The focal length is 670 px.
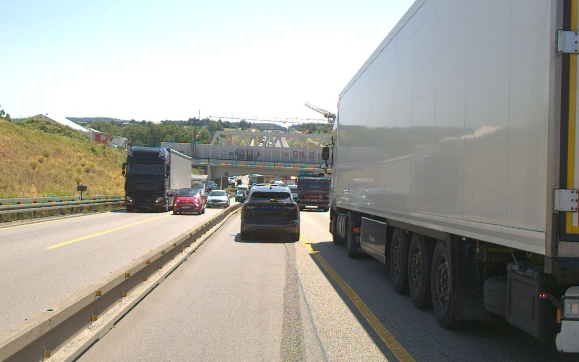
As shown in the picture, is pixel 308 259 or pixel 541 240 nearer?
pixel 541 240

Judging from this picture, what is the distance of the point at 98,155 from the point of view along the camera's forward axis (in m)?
78.2

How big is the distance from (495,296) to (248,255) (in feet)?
30.6

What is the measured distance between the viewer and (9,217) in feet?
86.4

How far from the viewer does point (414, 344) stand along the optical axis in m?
6.81

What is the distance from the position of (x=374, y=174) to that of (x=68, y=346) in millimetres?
7619

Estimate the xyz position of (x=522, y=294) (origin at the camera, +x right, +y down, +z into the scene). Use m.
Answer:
(2.04, 0.95, 5.93)

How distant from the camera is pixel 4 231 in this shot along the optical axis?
21.9 metres

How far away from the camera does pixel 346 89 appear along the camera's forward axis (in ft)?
54.0

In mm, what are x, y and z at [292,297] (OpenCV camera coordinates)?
(39, 1601, 9643)

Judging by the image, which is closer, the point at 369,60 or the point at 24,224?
the point at 369,60

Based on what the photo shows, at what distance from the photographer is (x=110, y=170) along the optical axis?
251ft

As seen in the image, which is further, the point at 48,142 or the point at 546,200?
the point at 48,142

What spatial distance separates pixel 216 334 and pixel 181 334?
39cm

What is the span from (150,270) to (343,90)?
866 centimetres

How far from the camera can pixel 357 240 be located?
14.7m

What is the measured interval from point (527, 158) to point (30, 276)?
8983 millimetres

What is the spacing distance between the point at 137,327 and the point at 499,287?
12.6 ft

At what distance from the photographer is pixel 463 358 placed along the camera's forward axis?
248 inches

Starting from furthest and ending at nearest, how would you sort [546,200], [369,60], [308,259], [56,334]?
[308,259], [369,60], [56,334], [546,200]

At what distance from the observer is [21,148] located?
172 ft

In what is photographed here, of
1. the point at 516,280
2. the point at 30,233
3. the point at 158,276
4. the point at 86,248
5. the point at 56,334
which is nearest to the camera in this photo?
the point at 56,334

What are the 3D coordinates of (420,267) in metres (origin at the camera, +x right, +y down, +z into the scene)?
(1.75, 1.10, 9.03)
